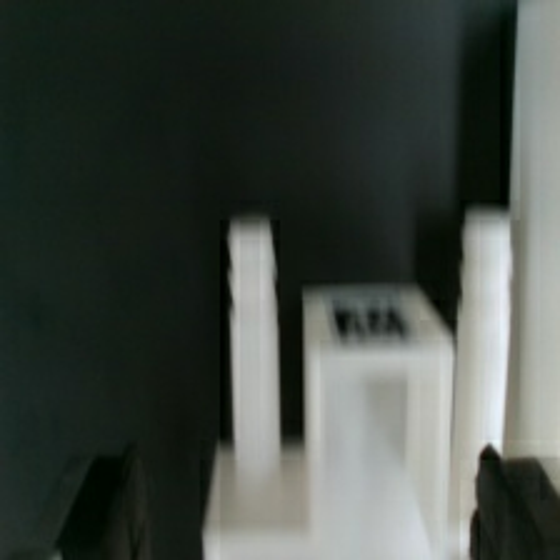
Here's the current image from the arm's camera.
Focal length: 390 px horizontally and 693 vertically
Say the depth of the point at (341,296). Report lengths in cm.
13.6
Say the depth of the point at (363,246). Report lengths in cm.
13.4
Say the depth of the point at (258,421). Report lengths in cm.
12.6
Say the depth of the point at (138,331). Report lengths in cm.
13.7
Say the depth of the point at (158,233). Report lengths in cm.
13.3
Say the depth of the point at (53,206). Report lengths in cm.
13.1
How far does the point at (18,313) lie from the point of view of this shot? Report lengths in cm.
13.6
